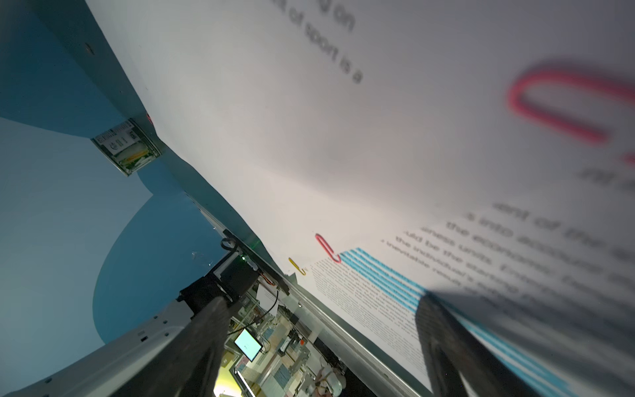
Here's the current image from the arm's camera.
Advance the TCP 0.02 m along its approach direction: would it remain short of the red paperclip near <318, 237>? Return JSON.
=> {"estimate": true}
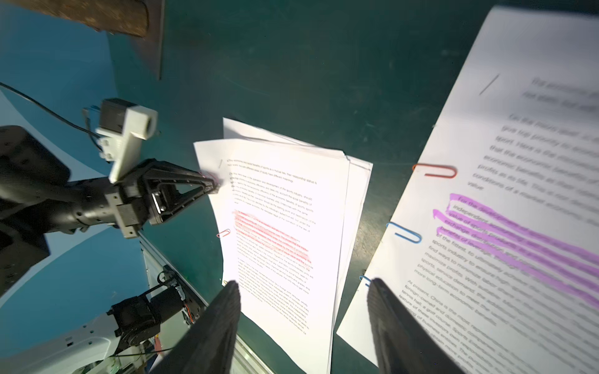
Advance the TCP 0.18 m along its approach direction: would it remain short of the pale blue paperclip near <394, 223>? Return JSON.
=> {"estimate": false}
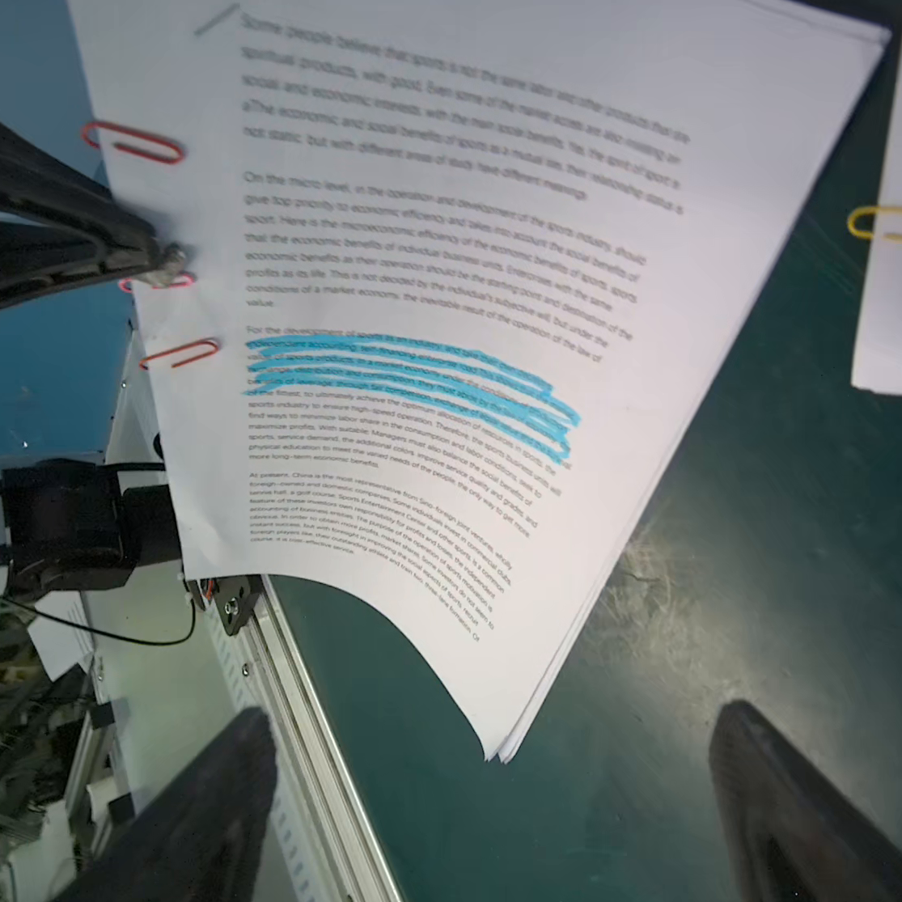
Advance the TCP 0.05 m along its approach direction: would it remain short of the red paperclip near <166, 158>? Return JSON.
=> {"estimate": true}
